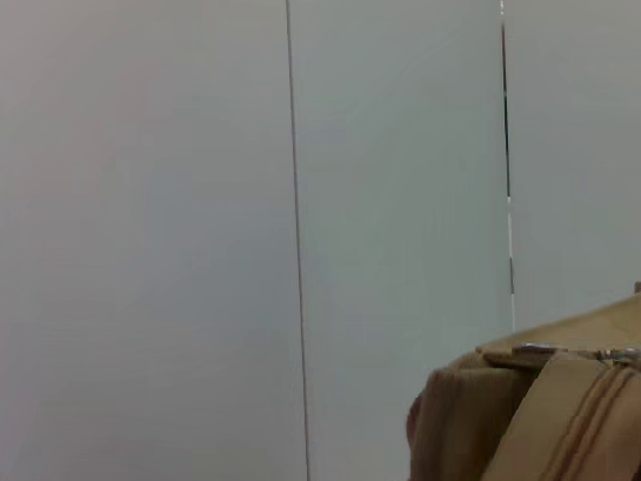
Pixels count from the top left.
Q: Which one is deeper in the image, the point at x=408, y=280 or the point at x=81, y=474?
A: Between the point at x=81, y=474 and the point at x=408, y=280, the more distant from the lens is the point at x=408, y=280.
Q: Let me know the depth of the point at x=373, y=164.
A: The z-distance from the camera to the point at x=373, y=164 is 661mm.
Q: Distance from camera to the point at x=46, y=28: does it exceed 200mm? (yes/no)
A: Yes
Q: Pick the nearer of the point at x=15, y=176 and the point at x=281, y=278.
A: When the point at x=15, y=176 and the point at x=281, y=278 are compared by distance to the camera, the closer is the point at x=15, y=176.
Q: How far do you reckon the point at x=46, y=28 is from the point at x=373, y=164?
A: Going straight from the point at x=46, y=28 to the point at x=373, y=164 covers 327mm.
